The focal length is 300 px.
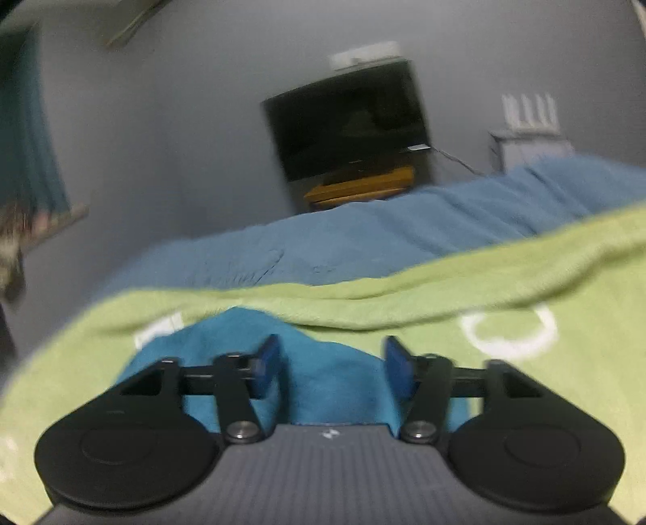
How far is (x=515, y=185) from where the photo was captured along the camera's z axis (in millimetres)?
582

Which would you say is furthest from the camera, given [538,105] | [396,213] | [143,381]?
[538,105]

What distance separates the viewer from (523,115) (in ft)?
3.80

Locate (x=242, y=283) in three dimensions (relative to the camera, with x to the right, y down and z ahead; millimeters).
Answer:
(-171, 21, 564)

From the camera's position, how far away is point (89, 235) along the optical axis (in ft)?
4.93

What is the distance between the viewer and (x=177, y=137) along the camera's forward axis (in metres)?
1.79

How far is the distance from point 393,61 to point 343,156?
569 millimetres

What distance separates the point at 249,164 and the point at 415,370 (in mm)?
1887

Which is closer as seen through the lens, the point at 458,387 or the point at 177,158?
the point at 458,387

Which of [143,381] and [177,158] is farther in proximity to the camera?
[177,158]

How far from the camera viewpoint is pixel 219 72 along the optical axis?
1.51 metres

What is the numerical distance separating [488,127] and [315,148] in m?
0.93

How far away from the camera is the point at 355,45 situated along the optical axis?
1.26m

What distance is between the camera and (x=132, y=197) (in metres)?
1.82

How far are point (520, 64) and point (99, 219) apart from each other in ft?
8.82

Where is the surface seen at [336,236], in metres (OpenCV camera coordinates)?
(0.013, -0.074, 0.617)

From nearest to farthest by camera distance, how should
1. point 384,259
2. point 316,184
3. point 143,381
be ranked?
1. point 143,381
2. point 384,259
3. point 316,184

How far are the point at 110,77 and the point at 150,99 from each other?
466mm

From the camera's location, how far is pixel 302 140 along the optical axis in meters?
1.48

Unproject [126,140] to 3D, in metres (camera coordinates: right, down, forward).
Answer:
(-1.555, -1.003, 1.737)

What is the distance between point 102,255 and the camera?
1593 millimetres

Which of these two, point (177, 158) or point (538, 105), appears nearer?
point (538, 105)

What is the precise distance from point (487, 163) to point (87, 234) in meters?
2.45
